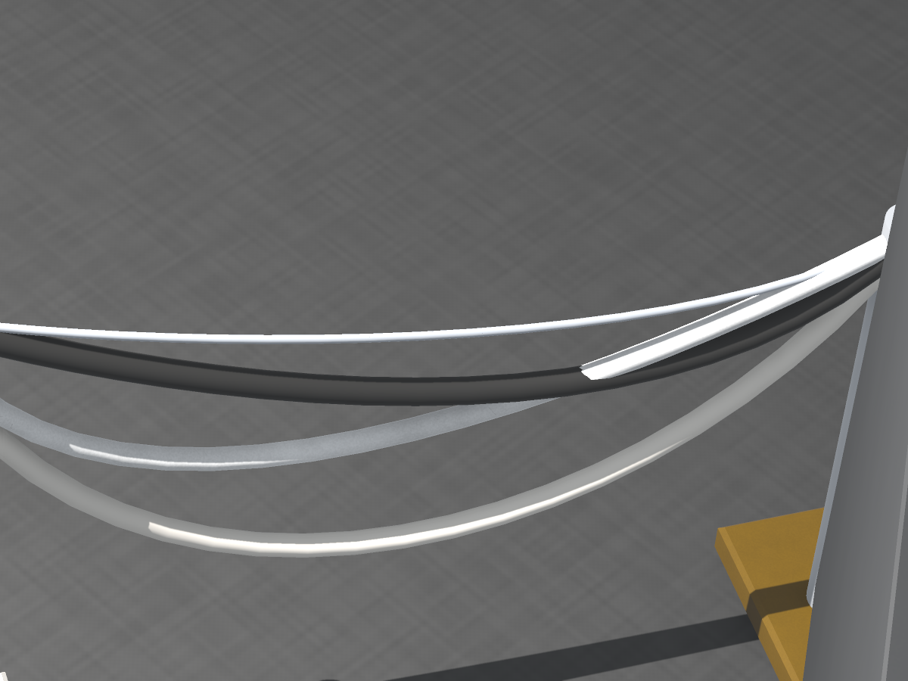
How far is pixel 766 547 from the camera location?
4.845 feet

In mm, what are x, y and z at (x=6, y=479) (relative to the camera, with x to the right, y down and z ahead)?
(-180, 56, 1494)

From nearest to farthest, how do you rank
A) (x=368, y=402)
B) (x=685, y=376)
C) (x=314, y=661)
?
(x=368, y=402) < (x=314, y=661) < (x=685, y=376)

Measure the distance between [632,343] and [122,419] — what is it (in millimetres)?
220

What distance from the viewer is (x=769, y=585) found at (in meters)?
1.463

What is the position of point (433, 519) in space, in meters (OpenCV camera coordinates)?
(-0.007, 0.065, 1.352)

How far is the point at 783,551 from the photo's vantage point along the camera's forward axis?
147.6cm

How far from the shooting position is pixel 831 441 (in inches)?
60.69

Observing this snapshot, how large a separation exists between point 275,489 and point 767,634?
209mm

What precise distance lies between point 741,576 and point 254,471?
0.202 metres

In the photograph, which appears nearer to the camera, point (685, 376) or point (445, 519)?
point (445, 519)

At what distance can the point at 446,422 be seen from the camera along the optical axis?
1.309m

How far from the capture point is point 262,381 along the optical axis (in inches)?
49.78

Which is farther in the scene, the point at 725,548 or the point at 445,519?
the point at 725,548

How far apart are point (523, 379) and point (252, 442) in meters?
0.237

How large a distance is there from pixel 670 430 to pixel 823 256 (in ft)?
0.938

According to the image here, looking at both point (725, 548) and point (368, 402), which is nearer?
point (368, 402)

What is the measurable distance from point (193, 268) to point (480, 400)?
31.3 cm

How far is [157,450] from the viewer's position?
1.276m

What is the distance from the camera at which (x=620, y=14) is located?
1726 mm

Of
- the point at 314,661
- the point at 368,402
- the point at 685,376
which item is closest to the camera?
the point at 368,402

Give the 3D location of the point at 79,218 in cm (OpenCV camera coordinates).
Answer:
(-16.2, -5.3, 160.4)

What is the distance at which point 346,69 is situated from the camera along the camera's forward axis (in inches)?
66.36
